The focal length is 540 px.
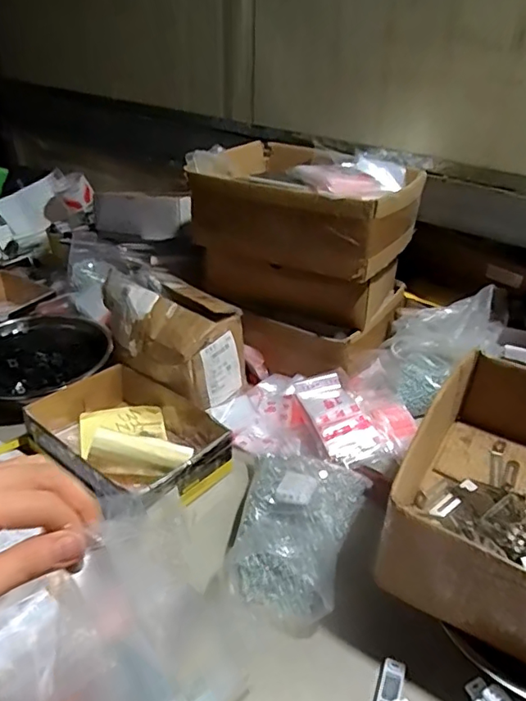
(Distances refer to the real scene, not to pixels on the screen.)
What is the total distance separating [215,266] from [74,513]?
64.2 centimetres

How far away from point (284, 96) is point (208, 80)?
0.54m

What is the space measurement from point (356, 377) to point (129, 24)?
1054 mm

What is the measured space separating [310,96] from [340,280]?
1.620ft

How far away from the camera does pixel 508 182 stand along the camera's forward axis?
800 millimetres

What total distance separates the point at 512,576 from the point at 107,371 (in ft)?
2.02

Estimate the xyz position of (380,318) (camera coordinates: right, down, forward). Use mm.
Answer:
(200, -55, 921)

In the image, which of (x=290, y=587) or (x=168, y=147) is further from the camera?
(x=168, y=147)

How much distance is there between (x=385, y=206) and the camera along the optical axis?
29.13 inches

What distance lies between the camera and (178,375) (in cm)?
79.8

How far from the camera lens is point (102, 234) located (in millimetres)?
1133

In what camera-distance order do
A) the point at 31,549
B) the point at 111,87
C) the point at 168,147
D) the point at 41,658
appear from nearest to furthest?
the point at 31,549, the point at 41,658, the point at 168,147, the point at 111,87

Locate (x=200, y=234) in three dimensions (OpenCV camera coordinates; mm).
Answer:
(-103, -190, 889)

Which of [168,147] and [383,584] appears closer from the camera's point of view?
[383,584]

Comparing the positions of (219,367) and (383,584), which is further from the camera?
(219,367)

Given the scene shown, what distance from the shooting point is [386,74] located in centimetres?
89.2

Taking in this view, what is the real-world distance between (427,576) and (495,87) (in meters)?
0.69

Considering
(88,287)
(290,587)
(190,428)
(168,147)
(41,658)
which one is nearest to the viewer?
(41,658)

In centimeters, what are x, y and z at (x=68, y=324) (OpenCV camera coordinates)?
(-35.0, -4.6, 97.4)

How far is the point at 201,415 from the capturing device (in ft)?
2.72

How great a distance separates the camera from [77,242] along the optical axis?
1.06 metres

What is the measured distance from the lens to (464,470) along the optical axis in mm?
679

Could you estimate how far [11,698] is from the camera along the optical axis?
0.49m
